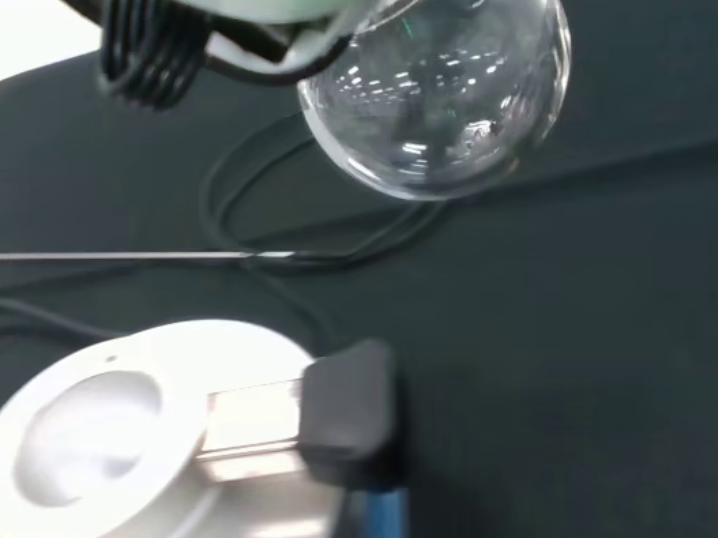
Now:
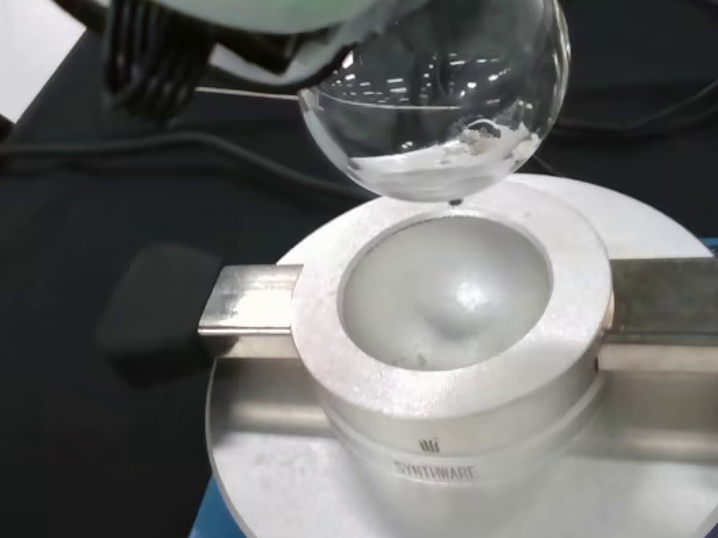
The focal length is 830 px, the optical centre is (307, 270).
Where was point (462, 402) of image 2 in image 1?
[89, 528]
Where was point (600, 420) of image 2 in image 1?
[219, 524]
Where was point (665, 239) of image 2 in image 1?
[287, 363]
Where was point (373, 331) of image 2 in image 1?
[47, 478]
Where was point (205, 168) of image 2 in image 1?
[5, 330]
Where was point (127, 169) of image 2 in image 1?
out of view
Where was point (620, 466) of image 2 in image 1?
out of view
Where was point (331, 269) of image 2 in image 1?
[15, 429]
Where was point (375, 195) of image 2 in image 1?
hidden
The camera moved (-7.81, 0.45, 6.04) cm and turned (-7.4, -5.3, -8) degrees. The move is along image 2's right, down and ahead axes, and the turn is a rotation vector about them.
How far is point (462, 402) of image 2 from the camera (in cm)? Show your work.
Same point in image 1: (89, 528)
Lens distortion: small
With the camera's turn undone = (89, 528) rotated by (7.4, 5.3, 8) degrees = (150, 385)
Disparity in x = 150 - 462 = -312 px
Pixels from centre = 150 - 307 = -157 px
Depth = (focal length × move right - pixels from centre × move ahead) / disparity = (830 × (-7.81) - (-157) × 6.04) / (-312) = (-6482.3 - (-948.28)) / (-312) = -5534.02 / (-312) = 17.7 cm
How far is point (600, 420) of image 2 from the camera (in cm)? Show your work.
Same point in image 1: (219, 524)
Lens distortion: small
With the camera's turn undone = (219, 524) rotated by (7.4, 5.3, 8) degrees = (272, 401)
Disparity in x = 272 - 600 = -328 px
Pixels from centre = 272 - 307 = -35 px
Depth = (focal length × move right - pixels from centre × move ahead) / disparity = (830 × (-7.81) - (-35) × 6.04) / (-328) = (-6482.3 - (-211.4)) / (-328) = -6270.9 / (-328) = 19.1 cm
